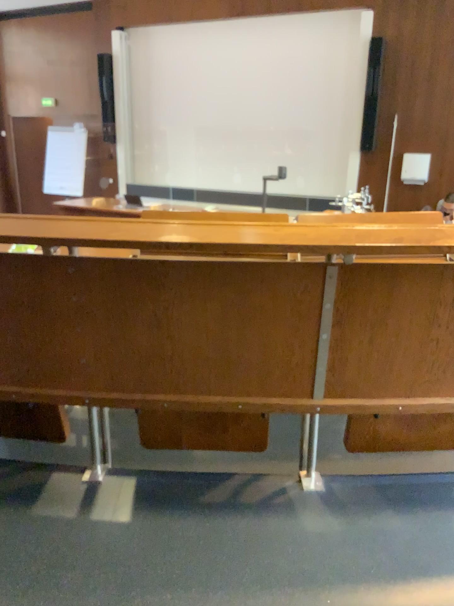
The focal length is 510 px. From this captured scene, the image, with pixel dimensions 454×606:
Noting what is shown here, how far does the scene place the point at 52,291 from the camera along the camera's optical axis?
1.34m

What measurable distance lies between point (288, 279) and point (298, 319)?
12cm

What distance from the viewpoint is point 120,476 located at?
4.99 ft

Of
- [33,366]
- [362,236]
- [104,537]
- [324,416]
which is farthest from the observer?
[324,416]

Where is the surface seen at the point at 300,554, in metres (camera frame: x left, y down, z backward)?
(-0.18, 0.64, -1.26)

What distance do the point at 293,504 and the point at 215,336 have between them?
1.72 ft

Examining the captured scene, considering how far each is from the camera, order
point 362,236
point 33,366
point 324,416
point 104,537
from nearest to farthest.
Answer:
point 362,236 < point 104,537 < point 33,366 < point 324,416

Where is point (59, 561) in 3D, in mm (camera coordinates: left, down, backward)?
(400, 634, -1222)

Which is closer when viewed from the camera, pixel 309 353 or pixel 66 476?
pixel 309 353

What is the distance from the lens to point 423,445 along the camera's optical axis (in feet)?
5.74

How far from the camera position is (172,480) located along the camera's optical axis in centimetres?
151

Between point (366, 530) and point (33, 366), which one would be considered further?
point (33, 366)

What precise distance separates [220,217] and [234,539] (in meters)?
0.81

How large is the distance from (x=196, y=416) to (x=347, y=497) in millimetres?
501

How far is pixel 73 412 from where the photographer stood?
6.95 feet

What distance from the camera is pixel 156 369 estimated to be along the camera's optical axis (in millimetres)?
1410

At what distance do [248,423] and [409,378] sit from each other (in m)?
0.50

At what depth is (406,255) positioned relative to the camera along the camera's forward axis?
1.12 metres

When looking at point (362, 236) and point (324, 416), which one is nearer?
point (362, 236)

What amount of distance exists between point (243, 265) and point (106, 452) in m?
0.98

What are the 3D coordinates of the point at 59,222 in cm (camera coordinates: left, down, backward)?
(38, -17, -115)

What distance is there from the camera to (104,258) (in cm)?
132

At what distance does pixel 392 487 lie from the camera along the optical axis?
4.92ft
